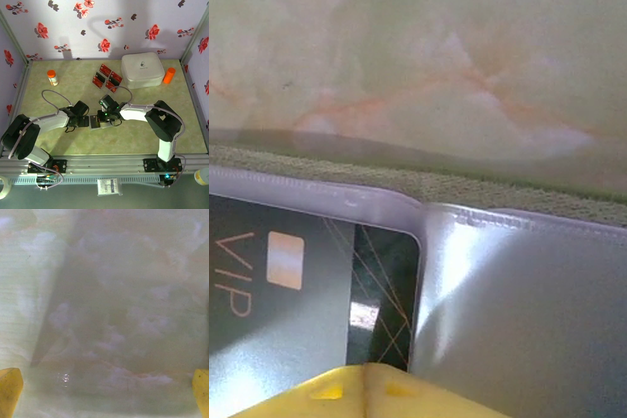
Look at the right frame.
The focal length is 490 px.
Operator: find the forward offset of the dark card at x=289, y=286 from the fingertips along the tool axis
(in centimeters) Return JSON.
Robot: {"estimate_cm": 1.7}
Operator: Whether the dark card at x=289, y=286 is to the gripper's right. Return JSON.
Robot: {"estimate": false}
